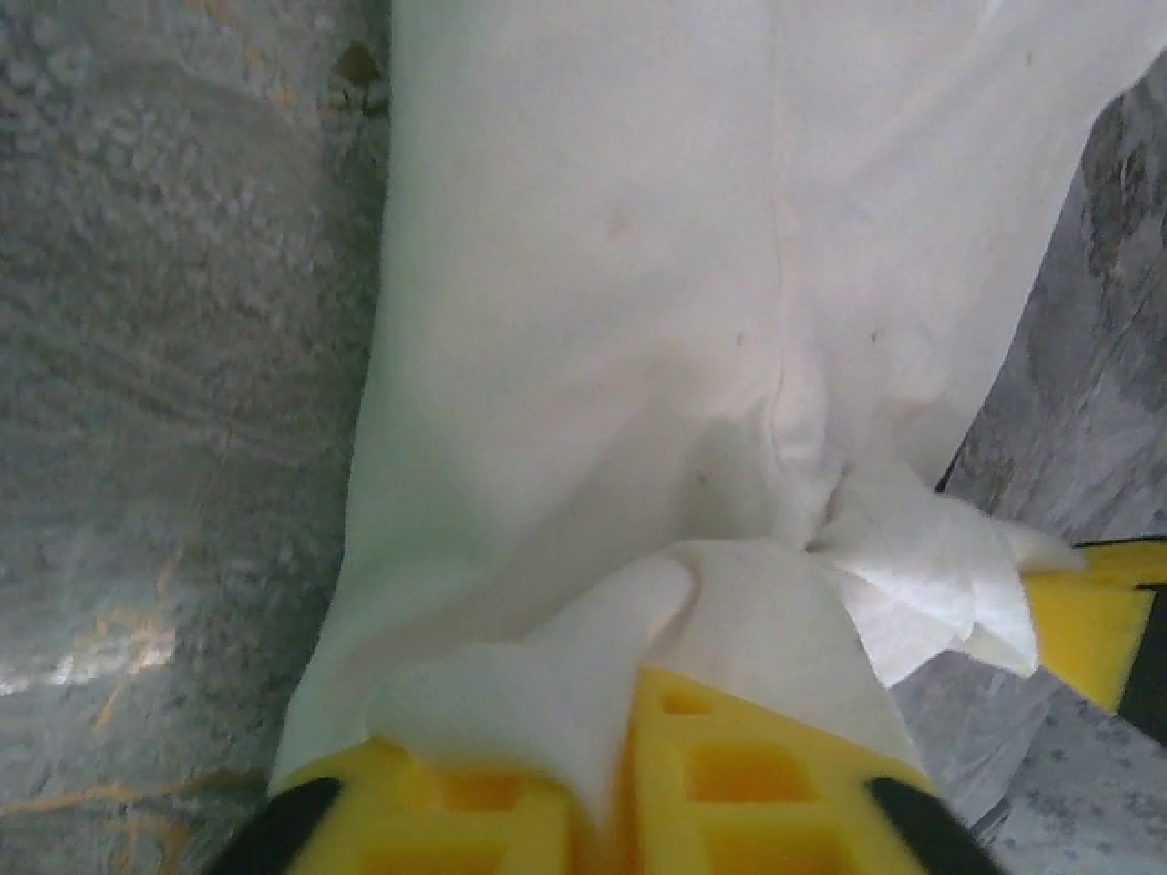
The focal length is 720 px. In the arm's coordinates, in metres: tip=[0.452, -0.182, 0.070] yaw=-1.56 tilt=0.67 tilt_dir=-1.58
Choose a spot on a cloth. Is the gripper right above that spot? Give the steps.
Cloth: at (715, 247)
Spot straight below the gripper: (508, 617)
Offset right in the image ≈ 0.052 m
Offset up in the image ≈ 0.047 m
Image right, in the arm's axes = (cos(yaw), sin(yaw)) = (cos(-1.56), sin(-1.56)) = (0.011, -1.000)
Image up, in the arm's axes = (-sin(yaw), cos(yaw)) = (1.000, 0.011)
Move = offset right · image right + offset up · image up = 0.052 · (0.011, -1.000) + 0.047 · (1.000, 0.011) = (0.048, -0.051) m
Goal = tip + move = (0.452, -0.182) + (0.048, -0.051) = (0.500, -0.233) m
Length of the move = √(0.048² + (-0.051)²) = 0.070 m
Lined up (within 0.02 m)? 0.070 ≥ 0.02, so no
